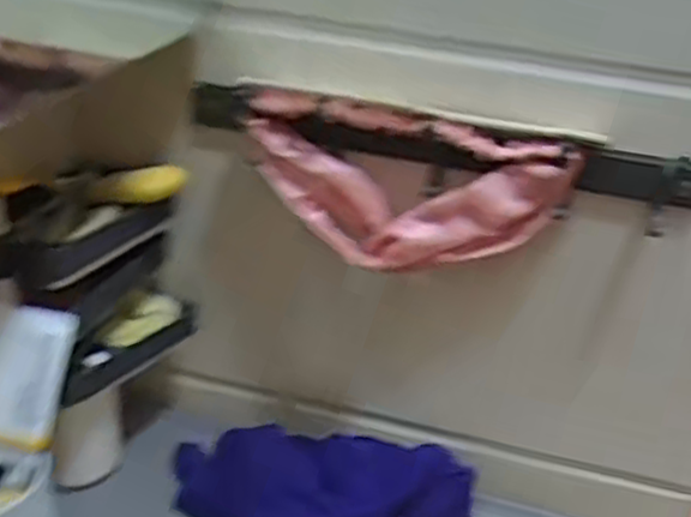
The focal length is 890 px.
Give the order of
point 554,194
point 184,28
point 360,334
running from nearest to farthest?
point 554,194
point 184,28
point 360,334

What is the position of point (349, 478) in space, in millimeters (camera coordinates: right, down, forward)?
(3, 156, 626)

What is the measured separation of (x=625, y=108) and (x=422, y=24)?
0.138 meters

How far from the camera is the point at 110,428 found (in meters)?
0.667

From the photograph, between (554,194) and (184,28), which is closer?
(554,194)

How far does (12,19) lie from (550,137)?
0.391 meters

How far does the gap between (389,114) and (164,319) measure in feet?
0.804

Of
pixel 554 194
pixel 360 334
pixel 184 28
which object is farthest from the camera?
pixel 360 334

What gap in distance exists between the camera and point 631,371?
612 millimetres

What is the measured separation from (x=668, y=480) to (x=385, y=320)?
9.60 inches

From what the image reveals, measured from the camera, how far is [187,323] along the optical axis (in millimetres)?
668

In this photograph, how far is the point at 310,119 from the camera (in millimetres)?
579

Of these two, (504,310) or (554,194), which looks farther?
(504,310)

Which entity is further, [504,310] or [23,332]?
[504,310]

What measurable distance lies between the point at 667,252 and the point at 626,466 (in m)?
0.199

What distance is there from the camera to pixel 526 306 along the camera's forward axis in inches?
23.95

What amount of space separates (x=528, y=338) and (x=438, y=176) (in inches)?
5.60

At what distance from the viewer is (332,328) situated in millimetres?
682

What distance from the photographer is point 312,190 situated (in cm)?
57.8

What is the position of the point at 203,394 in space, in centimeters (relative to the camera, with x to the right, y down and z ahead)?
(-11.8, 11.3, 73.9)

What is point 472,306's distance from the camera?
0.626 meters

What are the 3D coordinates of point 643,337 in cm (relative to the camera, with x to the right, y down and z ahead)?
(20.2, 5.4, 59.2)

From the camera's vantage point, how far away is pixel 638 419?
632mm
